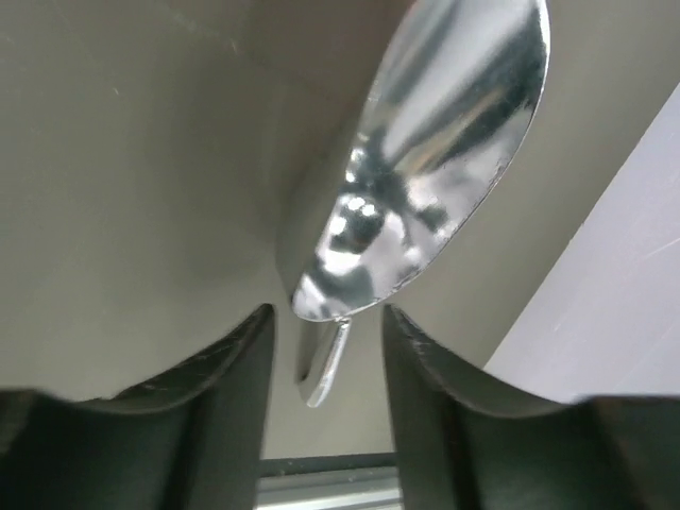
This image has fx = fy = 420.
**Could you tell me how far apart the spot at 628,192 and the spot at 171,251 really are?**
About 25.5 centimeters

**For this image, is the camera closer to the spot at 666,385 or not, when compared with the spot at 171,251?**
No

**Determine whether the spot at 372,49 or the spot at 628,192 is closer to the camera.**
The spot at 372,49

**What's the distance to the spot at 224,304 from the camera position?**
About 16.7 centimeters

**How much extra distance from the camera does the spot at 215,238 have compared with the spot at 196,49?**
About 3.1 centimeters

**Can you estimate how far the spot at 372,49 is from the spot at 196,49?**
About 5.8 centimeters

